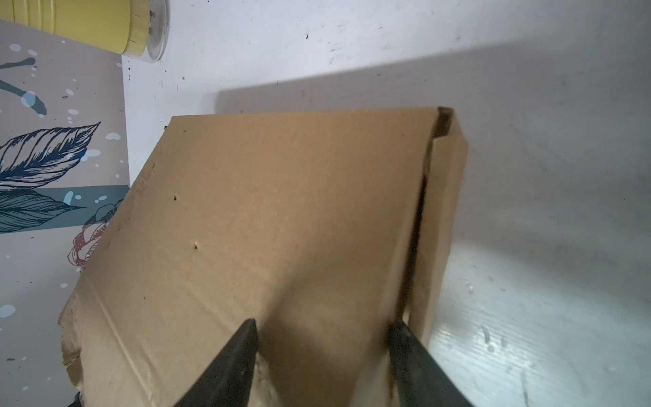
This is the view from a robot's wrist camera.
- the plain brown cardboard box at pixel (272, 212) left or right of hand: left
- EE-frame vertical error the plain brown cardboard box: up by 1 inch
